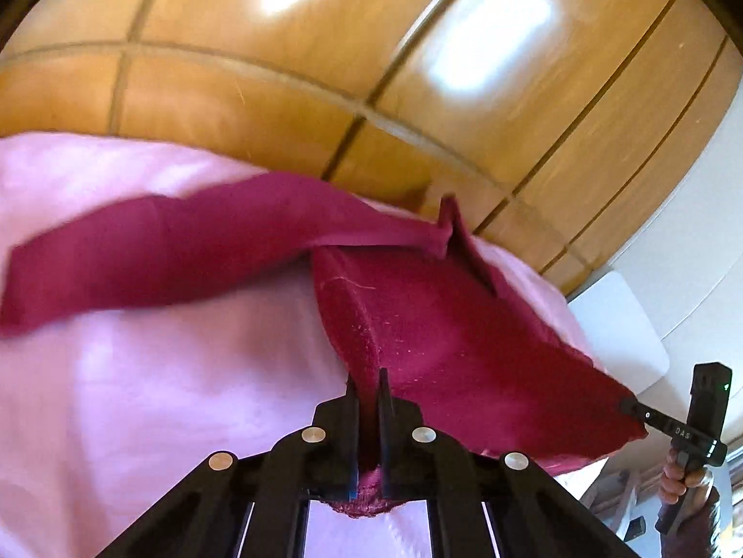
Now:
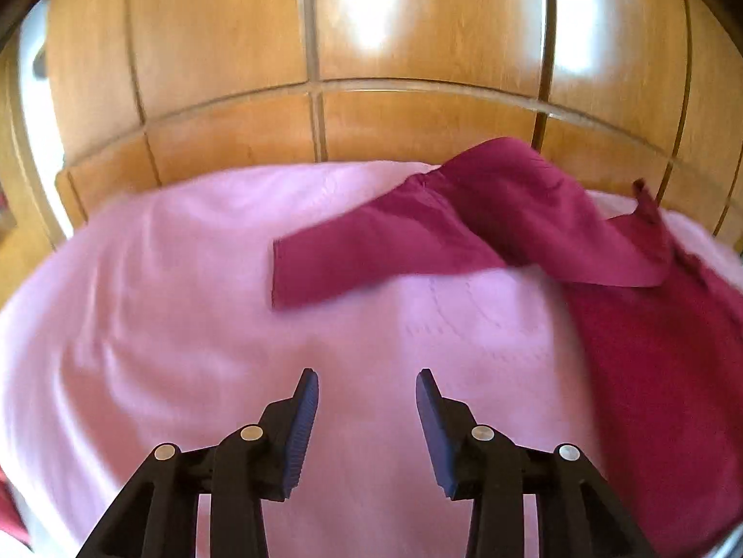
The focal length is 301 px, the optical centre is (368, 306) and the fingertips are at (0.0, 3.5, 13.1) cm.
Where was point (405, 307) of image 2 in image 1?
[84, 353]
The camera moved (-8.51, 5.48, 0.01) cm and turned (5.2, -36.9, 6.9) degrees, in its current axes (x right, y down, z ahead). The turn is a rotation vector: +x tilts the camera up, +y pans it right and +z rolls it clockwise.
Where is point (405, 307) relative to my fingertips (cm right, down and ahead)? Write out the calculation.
In image 1: (84, 353)
Lens distortion: too large to triangulate
Depth by eye ≈ 20.9 cm
Right of the camera = (x - centre x) × depth / focal length = (405 - 368) × 20.9 / 301 = 2.6 cm
Down from the camera = (y - centre y) × depth / focal length = (307 - 306) × 20.9 / 301 = 0.1 cm
From the fingertips = (right, down, depth) - fingertips = (2.6, 0.1, 20.9) - (0.0, 3.5, 13.1) = (2.6, -3.4, 7.8) cm
Between the fingers? no
